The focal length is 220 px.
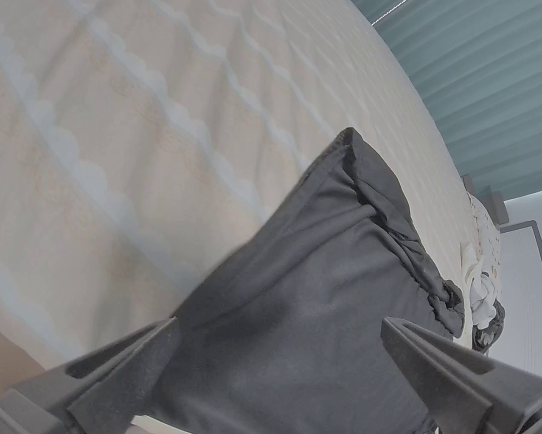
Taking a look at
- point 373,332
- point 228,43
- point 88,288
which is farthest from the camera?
point 373,332

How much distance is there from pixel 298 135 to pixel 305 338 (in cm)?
18.8

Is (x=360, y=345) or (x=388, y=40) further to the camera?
(x=388, y=40)

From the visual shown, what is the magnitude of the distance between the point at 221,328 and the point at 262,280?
0.136 ft

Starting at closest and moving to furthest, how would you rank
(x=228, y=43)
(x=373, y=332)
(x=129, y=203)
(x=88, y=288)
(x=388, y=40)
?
(x=88, y=288) → (x=129, y=203) → (x=228, y=43) → (x=373, y=332) → (x=388, y=40)

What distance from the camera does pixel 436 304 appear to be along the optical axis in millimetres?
328

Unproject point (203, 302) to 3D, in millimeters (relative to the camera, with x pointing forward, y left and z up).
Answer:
(120, 39, -49)

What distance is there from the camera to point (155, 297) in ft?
0.362

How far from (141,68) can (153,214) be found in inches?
4.41

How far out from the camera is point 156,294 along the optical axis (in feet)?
0.364

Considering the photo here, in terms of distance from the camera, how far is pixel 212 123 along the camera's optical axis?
15.9 cm

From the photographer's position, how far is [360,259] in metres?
0.224

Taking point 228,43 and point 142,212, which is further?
point 228,43

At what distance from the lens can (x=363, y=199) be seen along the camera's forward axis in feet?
0.807

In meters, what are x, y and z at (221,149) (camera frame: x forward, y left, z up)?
(0.159, 0.037, 0.051)

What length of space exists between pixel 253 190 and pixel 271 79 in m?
0.137

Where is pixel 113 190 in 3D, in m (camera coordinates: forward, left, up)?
(0.108, 0.089, 0.015)

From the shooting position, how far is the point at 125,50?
12.4 cm

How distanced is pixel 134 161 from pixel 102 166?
19mm

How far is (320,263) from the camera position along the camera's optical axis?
7.30 inches

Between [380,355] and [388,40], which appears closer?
[380,355]

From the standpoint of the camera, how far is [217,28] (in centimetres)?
18.5

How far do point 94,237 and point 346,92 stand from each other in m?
0.373
